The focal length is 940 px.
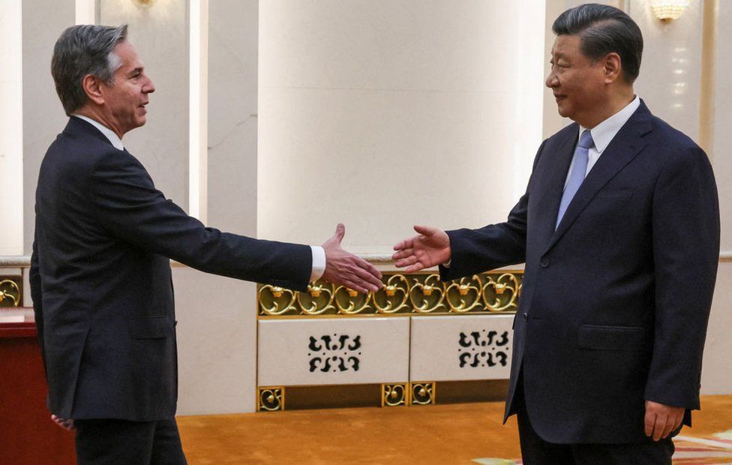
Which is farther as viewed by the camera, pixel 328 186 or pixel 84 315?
pixel 328 186

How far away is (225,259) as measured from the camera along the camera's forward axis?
271 cm

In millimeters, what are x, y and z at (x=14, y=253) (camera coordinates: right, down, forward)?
(-1984, 121, 5297)

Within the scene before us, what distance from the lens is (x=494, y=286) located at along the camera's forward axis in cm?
579

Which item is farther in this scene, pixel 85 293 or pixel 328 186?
pixel 328 186

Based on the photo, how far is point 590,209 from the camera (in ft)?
8.14

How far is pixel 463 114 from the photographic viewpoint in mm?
5945

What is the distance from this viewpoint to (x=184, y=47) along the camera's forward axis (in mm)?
5273

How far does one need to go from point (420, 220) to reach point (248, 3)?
1.70 m

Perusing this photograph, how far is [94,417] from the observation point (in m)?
2.45

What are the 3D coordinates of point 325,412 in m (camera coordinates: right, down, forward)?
(-0.23, 1.05, 5.48)

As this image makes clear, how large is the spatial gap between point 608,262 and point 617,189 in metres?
0.19

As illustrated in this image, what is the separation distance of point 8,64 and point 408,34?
235 cm

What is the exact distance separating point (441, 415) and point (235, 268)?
2.97 meters

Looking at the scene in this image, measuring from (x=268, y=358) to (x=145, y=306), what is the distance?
2.95m

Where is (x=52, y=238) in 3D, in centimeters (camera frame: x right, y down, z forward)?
(-85, 2, 254)

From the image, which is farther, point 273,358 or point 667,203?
point 273,358

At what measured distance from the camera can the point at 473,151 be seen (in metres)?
5.98

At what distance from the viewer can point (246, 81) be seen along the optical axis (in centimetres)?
536

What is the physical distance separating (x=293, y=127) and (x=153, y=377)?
332 centimetres

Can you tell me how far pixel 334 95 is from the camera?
18.9 feet
